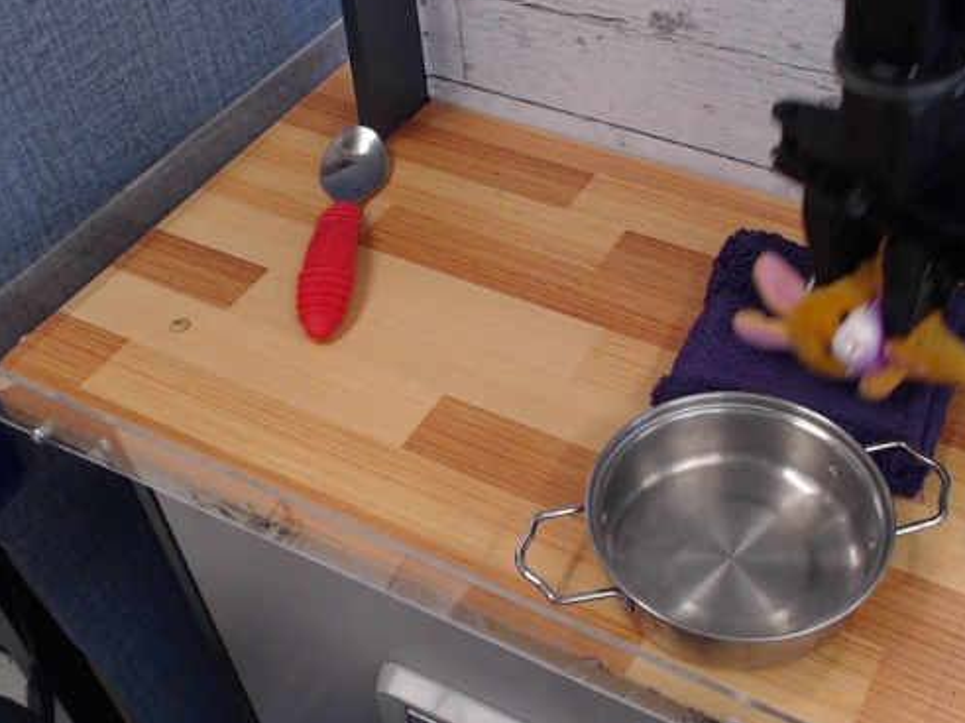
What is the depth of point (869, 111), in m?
0.37
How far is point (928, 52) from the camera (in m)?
0.34
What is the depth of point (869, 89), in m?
0.35
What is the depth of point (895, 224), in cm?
40.0
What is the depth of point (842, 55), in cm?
35.9
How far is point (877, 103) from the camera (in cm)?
35.0
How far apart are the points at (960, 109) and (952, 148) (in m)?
0.01
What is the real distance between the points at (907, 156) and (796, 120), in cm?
5.6
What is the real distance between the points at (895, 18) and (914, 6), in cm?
0.8
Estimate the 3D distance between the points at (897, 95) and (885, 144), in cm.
2.6
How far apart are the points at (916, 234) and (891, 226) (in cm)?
1.1
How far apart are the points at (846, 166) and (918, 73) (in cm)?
5.3
